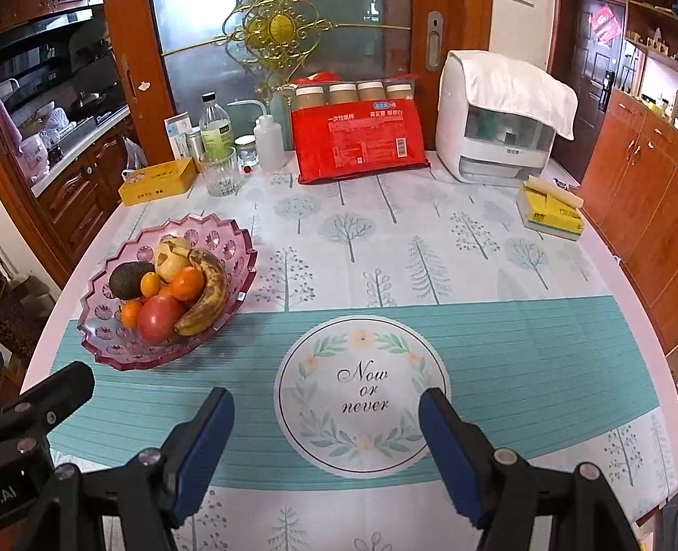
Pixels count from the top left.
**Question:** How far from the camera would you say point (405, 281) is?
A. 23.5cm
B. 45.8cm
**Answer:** B.

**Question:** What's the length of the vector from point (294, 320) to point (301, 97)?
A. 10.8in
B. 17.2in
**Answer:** B.

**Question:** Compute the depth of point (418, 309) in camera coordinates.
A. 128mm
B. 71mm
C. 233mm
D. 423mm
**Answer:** D.

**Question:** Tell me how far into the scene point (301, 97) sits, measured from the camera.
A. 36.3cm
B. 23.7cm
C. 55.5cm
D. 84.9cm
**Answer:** C.

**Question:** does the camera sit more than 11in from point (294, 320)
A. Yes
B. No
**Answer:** A.

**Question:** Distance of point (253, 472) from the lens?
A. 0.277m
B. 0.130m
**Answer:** A.

